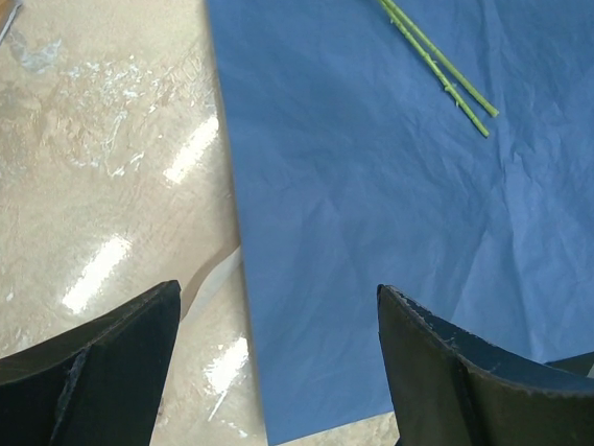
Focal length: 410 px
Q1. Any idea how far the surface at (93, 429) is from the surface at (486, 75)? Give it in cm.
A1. approx 42.4 cm

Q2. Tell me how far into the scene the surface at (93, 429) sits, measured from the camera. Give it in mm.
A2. It's 85 mm away.

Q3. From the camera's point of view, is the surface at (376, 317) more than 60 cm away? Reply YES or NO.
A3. NO.

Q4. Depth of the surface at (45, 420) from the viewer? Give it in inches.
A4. 2.7 in from the camera.

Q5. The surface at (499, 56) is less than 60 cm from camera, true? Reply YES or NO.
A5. YES.

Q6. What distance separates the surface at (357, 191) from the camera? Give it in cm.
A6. Roughly 34.3 cm.

